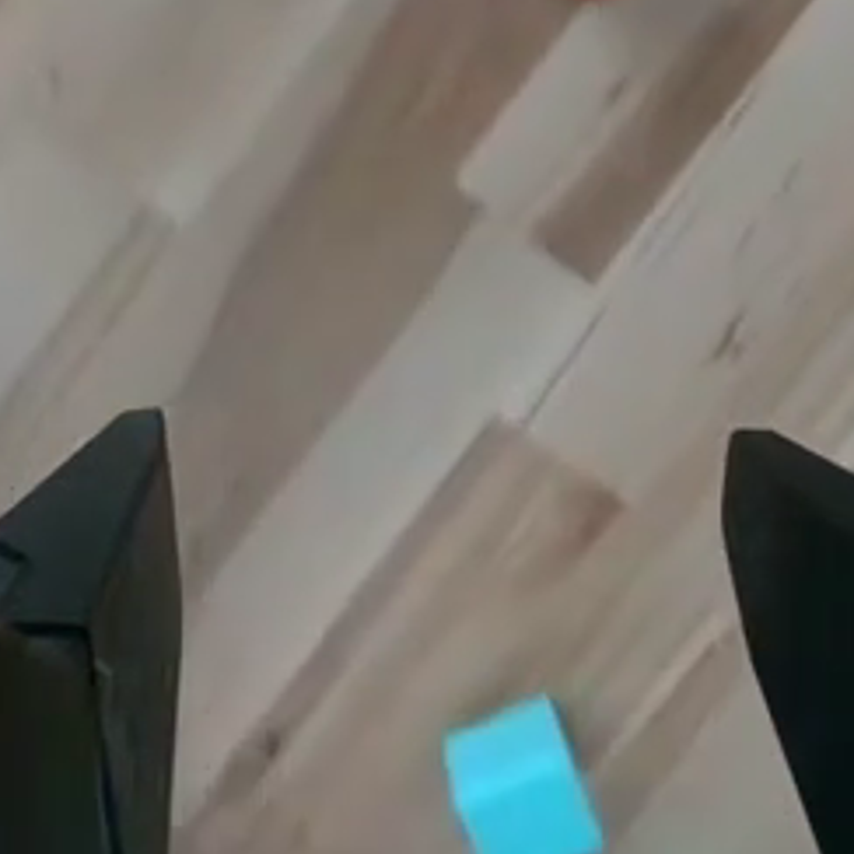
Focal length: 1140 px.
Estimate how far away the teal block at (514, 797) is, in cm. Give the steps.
Real size ≈ 3.3 cm
Opposite edges: (460, 819), (584, 770)
Size in the image = √((584 − 460)² + (819 − 770)²) = 133 px
Distance = focal length × real size / size in the image = 1140 × 3.3 / 133 = 28.3 cm
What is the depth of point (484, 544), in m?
0.296
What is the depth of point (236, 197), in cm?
27.3
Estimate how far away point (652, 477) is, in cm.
29.6
